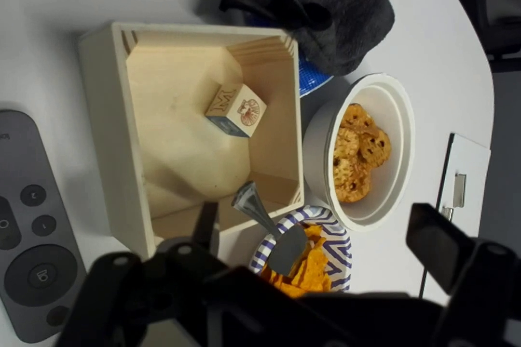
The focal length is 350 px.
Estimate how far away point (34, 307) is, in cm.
21.6
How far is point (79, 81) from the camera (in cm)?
22.0
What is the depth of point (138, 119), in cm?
24.6
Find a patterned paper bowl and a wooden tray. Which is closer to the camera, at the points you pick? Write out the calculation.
Patterned paper bowl: pixel (314, 215), depth ~ 33.0 cm
Wooden tray: pixel (173, 163), depth ~ 26.8 cm
Depths: 26.8 < 33.0
Closer to the camera: wooden tray
